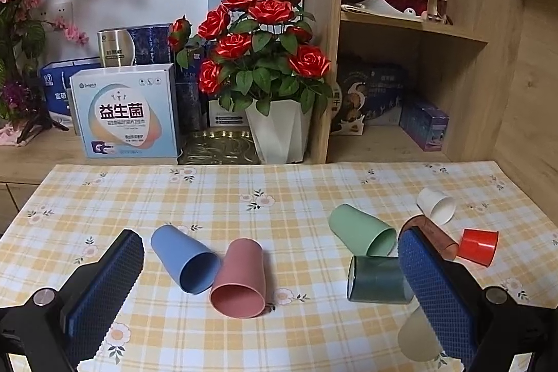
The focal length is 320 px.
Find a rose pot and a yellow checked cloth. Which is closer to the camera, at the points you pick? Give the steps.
Rose pot: pixel (276, 126), depth ~ 70.4 cm
Yellow checked cloth: pixel (271, 353), depth ~ 32.8 cm
Comparison: 32.8 < 70.4
Closer: yellow checked cloth
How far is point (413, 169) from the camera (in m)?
0.74
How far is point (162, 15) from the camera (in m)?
0.90
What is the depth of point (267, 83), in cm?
56.3
